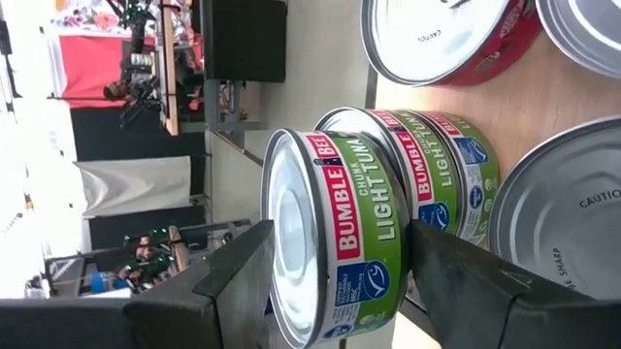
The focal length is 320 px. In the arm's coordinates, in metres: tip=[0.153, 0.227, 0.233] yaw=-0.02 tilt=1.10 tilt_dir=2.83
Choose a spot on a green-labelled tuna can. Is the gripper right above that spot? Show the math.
Green-labelled tuna can: pixel (334, 246)
Spot straight below the gripper: (455, 215)
Gap right in the image ≈ 0.012 m (as if seen from straight overhead; perspective puts the point's pixel left of the landing spot)
Gap up in the image ≈ 0.000 m
Image right, in the arm's axes = (cos(yaw), sin(yaw)) = (cos(-0.02), sin(-0.02)) = (1.000, -0.020)
Image up, in the arm's axes = (-sin(yaw), cos(yaw)) = (0.020, 1.000)
Move = gap right × image right + gap up × image up = 0.012 × (1.000, -0.020) + 0.000 × (0.020, 1.000) = (0.012, 0.000) m
Goal = tip + move = (0.153, 0.227) + (0.012, 0.000) = (0.165, 0.227) m
Length of the move = √(0.012² + 0.000²) = 0.012 m
Lined up (within 0.02 m)? 0.012 < 0.02, so yes
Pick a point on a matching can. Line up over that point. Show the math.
Matching can: pixel (426, 174)
Spot straight below the gripper: (455, 215)
Gap right in the image ≈ 0.003 m
Gap up in the image ≈ 0.019 m
Image right, in the arm's axes = (cos(yaw), sin(yaw)) = (cos(-0.02), sin(-0.02)) = (1.000, -0.020)
Image up, in the arm's axes = (-sin(yaw), cos(yaw)) = (0.020, 1.000)
Move = gap right × image right + gap up × image up = 0.003 × (1.000, -0.020) + 0.019 × (0.020, 1.000) = (0.003, 0.019) m
Goal = tip + move = (0.153, 0.227) + (0.003, 0.019) = (0.156, 0.246) m
Length of the move = √(0.003² + 0.019²) = 0.019 m
Lined up already (within 0.02 m)? 0.019 < 0.02, so yes
